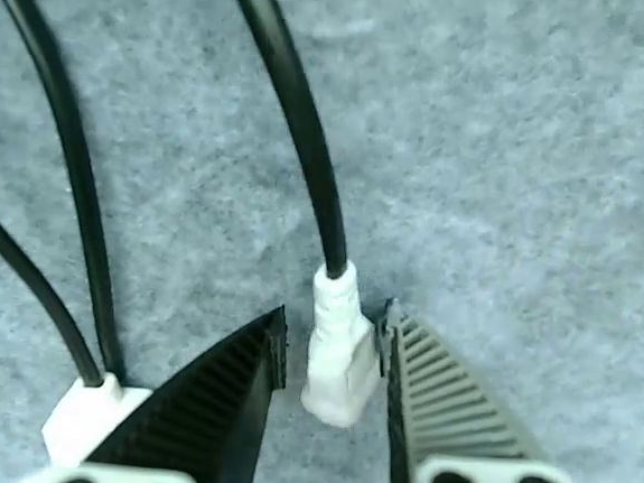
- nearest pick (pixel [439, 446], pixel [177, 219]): pixel [439, 446]
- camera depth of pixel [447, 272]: 130 millimetres
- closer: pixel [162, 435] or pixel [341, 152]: pixel [162, 435]
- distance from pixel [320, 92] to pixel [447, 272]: 55 millimetres
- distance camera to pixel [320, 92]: 113 millimetres
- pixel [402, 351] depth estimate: 109 millimetres
